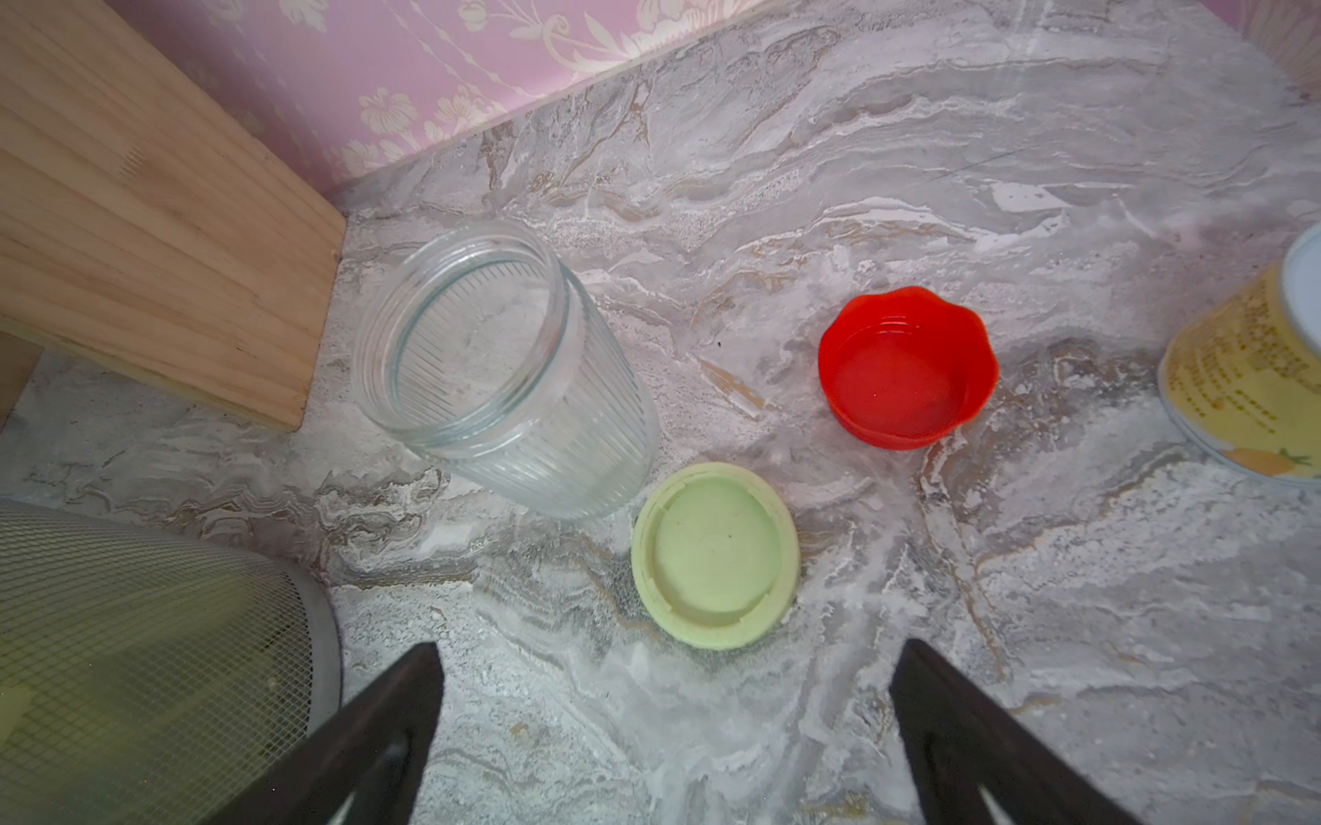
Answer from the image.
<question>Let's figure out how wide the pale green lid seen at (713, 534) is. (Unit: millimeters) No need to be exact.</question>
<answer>roughly 79 mm</answer>
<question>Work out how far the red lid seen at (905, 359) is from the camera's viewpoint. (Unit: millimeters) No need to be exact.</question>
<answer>roughly 235 mm</answer>
